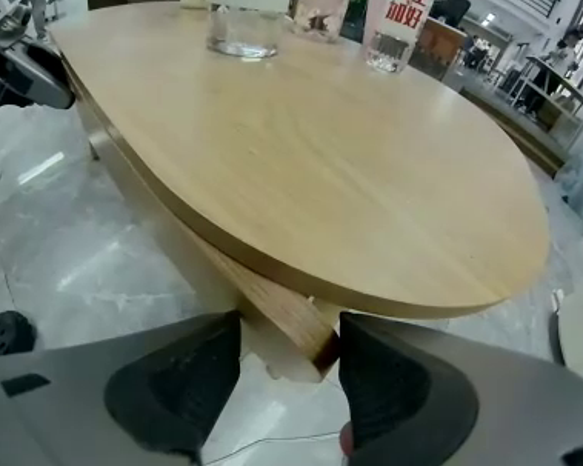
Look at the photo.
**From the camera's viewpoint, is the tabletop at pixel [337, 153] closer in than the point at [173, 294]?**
Yes

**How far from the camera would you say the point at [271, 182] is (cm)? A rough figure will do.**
Roughly 9 centimetres from the viewpoint.

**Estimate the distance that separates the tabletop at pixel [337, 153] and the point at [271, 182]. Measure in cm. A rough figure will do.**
Roughly 4 centimetres in a straight line.

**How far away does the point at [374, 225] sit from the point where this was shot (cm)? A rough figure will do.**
It's about 9 centimetres away.

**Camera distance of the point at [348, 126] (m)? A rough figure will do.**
I'd say 0.13 metres.

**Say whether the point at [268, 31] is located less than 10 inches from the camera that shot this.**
Yes

